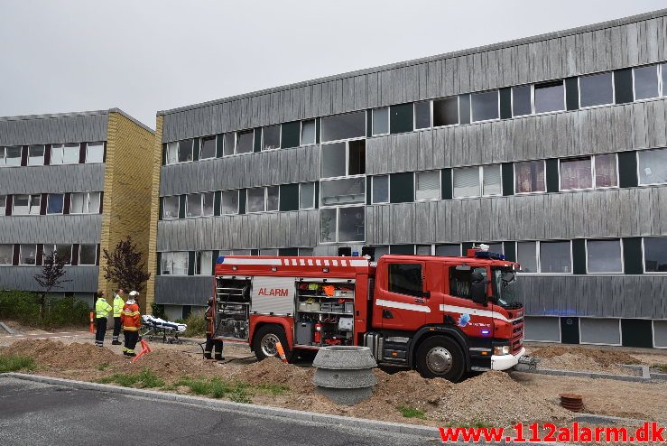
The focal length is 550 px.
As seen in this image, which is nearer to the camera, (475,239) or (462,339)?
(462,339)

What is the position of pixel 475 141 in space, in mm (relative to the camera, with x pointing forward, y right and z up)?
(21516, 5543, 3195)

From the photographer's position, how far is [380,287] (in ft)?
42.4

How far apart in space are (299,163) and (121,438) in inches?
760

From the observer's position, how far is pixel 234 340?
49.0 feet

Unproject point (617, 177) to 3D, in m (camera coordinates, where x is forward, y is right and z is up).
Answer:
(18.86, 9.75, 1.56)

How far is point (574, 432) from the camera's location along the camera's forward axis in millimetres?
7742

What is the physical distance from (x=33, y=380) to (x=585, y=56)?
1973 cm

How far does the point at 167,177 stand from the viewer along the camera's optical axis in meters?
30.5

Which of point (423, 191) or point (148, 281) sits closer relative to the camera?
point (423, 191)

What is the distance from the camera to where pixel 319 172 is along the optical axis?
83.0 ft

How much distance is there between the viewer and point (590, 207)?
19109 mm

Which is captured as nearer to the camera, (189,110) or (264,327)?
(264,327)

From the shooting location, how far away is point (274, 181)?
2664 centimetres

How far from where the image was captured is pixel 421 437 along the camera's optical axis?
308 inches

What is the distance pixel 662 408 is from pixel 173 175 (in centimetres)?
2586

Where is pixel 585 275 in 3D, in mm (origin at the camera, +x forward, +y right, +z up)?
(18938, 8670, -1818)

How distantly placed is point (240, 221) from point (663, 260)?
59.5 feet

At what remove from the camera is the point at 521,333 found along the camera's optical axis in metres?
12.3

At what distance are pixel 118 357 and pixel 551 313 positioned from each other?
1417cm

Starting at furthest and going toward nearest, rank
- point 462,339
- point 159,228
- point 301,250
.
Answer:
point 159,228 > point 301,250 > point 462,339

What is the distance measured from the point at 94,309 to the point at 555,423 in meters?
27.3

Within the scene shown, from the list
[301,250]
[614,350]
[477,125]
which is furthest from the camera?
[301,250]
